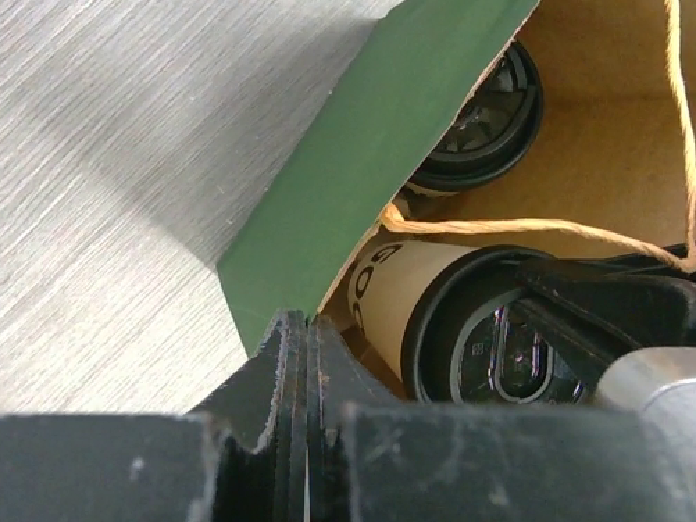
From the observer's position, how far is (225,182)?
1.206ft

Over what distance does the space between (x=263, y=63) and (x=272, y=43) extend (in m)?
0.014

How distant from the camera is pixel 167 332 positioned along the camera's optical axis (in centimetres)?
37.9

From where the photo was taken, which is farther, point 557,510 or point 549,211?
point 549,211

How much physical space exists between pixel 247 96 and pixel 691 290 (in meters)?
0.301

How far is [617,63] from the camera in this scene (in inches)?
10.23

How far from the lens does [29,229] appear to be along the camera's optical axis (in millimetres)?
331

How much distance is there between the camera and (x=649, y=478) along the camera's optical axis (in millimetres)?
33

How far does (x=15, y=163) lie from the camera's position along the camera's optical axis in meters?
0.319

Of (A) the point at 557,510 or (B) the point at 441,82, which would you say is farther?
(B) the point at 441,82

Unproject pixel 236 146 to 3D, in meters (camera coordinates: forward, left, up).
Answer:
(0.364, 0.075, 0.078)

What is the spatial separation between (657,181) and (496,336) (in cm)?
10.6

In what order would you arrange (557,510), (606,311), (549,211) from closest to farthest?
(557,510)
(606,311)
(549,211)

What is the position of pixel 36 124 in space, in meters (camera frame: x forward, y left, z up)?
(0.318, 0.189, 0.083)

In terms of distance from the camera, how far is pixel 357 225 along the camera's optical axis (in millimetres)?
179

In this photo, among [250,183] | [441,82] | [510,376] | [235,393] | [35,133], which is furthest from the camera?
[250,183]

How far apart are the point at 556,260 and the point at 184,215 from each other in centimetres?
25.5

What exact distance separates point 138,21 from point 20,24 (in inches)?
2.62

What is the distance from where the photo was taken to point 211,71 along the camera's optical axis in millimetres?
347

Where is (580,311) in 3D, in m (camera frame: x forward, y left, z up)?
(0.165, -0.068, -0.015)

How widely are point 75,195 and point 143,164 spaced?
0.047 metres

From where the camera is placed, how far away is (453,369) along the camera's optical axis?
202 mm
